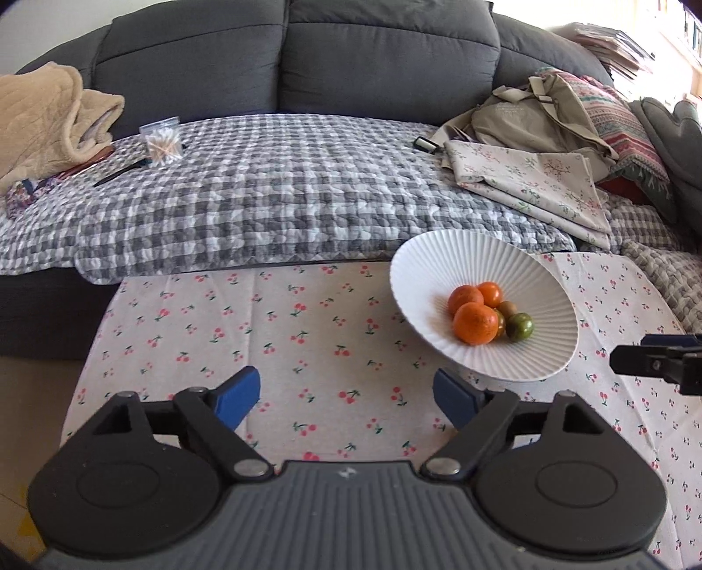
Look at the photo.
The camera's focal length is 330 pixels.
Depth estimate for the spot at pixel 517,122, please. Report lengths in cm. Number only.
60.1
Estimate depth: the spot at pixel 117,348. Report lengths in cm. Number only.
28.2
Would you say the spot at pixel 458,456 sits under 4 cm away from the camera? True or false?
False
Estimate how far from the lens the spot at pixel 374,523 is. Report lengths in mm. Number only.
45
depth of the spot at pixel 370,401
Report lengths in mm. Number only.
268
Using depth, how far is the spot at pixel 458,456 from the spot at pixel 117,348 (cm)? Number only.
34.7
